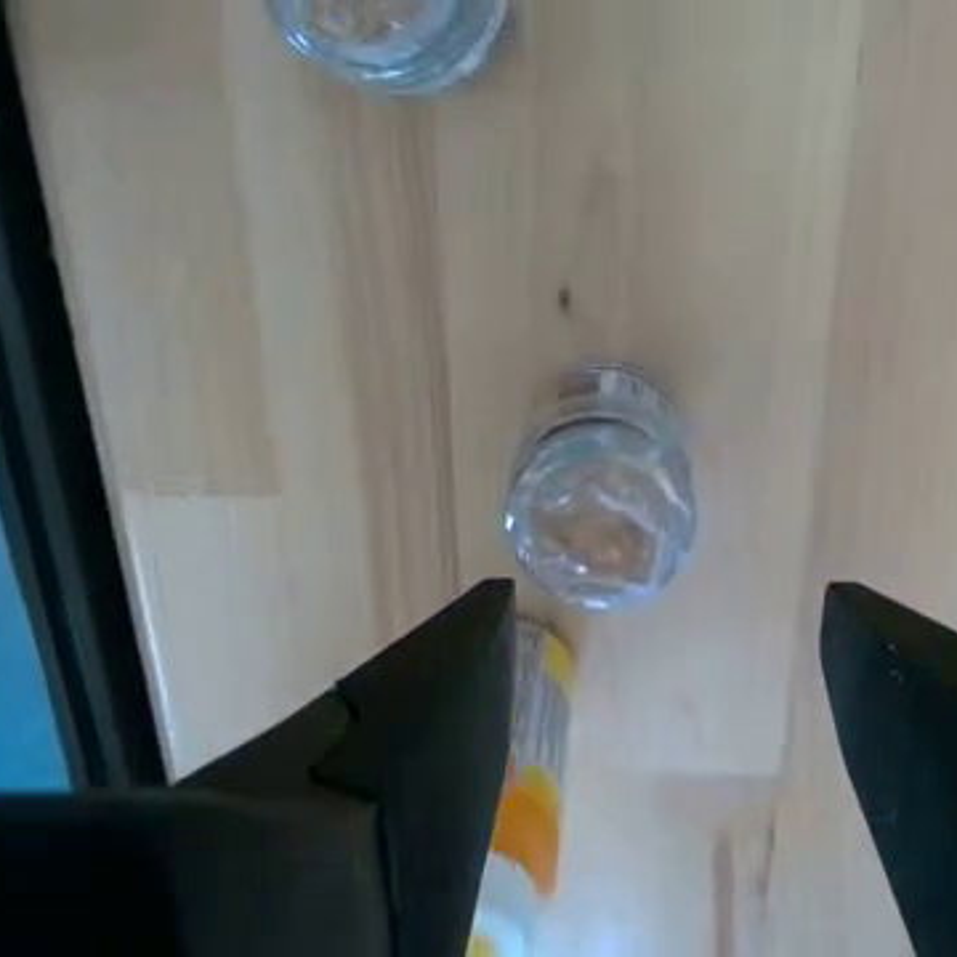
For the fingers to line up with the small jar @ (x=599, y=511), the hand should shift 1.0 cm to the left.
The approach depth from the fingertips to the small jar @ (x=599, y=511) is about 5.8 cm.
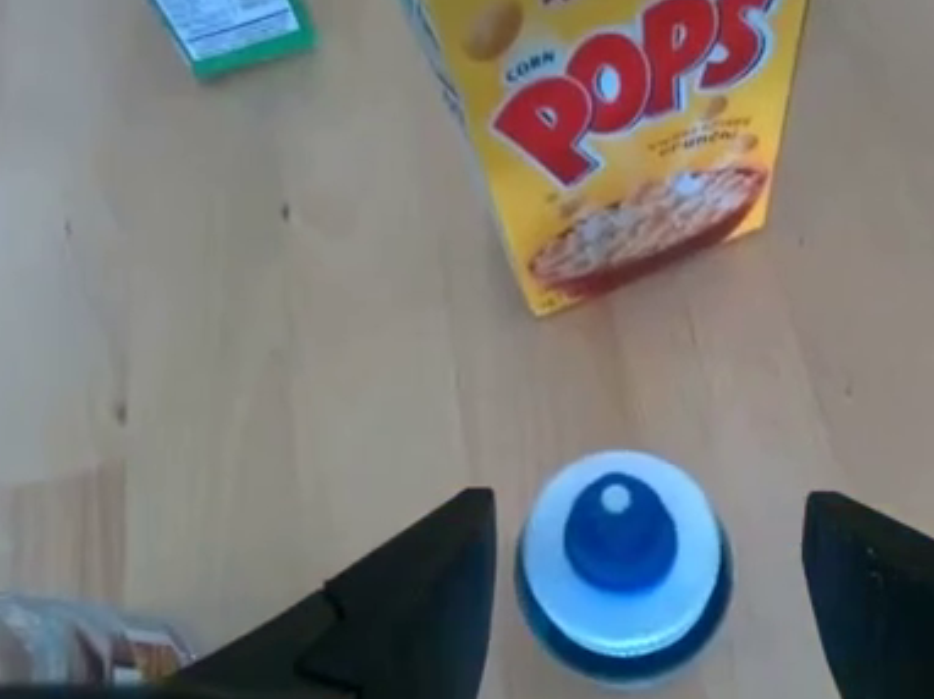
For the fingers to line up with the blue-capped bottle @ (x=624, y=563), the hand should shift 0.5 cm to the left.
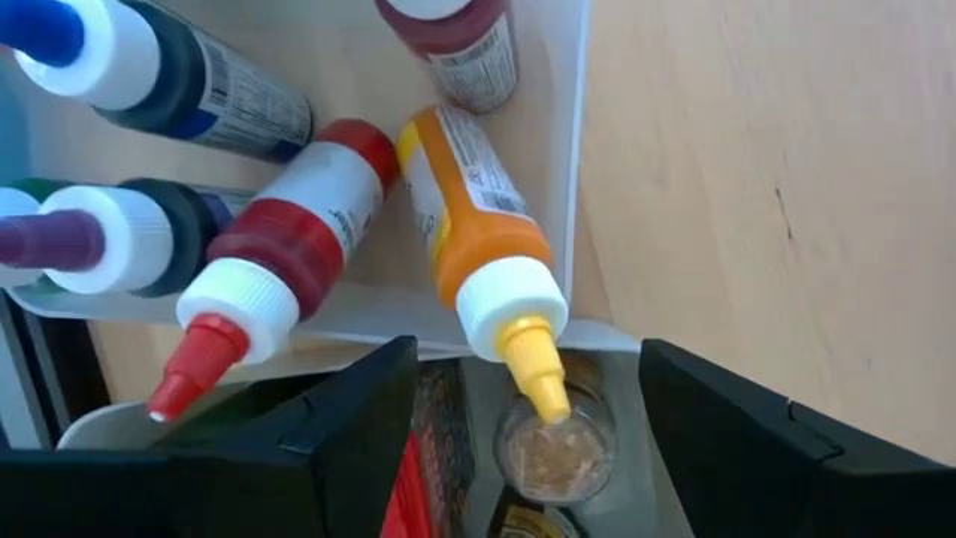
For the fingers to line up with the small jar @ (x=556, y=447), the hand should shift 1.2 cm to the right.
